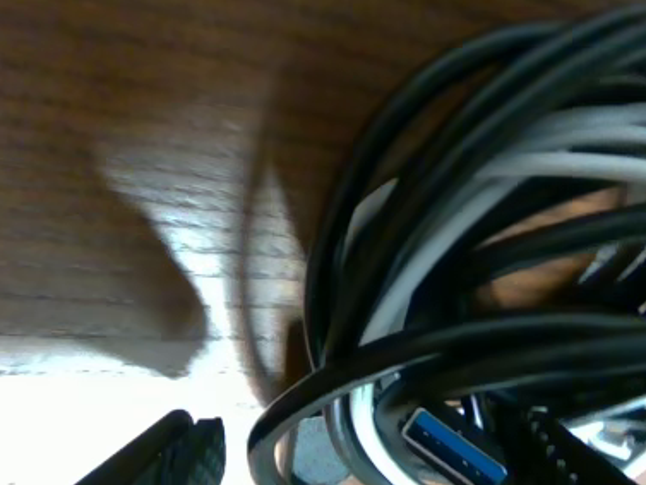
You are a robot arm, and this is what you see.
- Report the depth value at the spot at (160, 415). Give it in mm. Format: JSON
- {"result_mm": 108}
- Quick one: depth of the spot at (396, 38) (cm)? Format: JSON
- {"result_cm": 8.6}
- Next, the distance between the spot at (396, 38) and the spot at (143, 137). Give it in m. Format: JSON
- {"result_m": 0.041}
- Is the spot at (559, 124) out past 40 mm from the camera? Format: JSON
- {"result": true}
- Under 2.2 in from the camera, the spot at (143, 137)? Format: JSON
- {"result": false}
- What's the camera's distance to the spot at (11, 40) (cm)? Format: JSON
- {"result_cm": 7.1}
